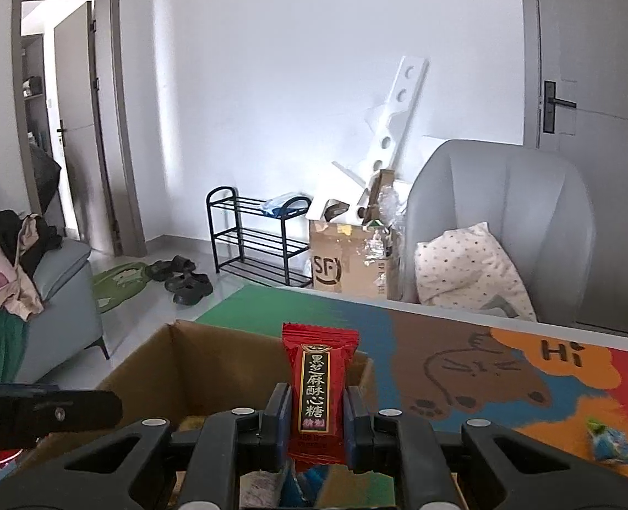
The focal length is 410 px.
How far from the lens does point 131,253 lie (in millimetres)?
2813

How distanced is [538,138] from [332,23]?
43.89 inches

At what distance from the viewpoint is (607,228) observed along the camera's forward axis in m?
1.511

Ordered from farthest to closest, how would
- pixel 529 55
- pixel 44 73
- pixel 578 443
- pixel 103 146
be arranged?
1. pixel 44 73
2. pixel 103 146
3. pixel 529 55
4. pixel 578 443

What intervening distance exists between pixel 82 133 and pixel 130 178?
0.594 m

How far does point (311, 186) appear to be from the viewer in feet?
7.169

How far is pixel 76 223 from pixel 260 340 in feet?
11.475

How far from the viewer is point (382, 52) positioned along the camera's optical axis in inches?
69.26

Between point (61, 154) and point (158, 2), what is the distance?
60.38 inches

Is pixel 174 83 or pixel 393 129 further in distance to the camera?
pixel 174 83

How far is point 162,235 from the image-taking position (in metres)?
2.890

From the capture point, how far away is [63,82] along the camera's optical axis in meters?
2.604

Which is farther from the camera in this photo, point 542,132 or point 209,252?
point 209,252

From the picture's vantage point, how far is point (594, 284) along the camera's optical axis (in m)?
1.611

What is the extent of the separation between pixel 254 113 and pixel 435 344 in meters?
2.038

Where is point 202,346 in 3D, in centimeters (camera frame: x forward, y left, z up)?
(28.9, 8.2, -6.6)

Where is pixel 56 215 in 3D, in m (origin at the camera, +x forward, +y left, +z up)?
(3.220, 2.342, 0.410)

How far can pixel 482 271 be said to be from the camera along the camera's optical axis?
886mm

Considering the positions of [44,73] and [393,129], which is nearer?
[393,129]

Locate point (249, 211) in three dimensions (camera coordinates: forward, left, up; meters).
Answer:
(2.314, 0.367, 0.250)

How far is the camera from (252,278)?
232.7 centimetres

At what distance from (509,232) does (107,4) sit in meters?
2.803

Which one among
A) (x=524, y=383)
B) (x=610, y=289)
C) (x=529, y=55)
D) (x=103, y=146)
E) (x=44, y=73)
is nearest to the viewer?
(x=524, y=383)
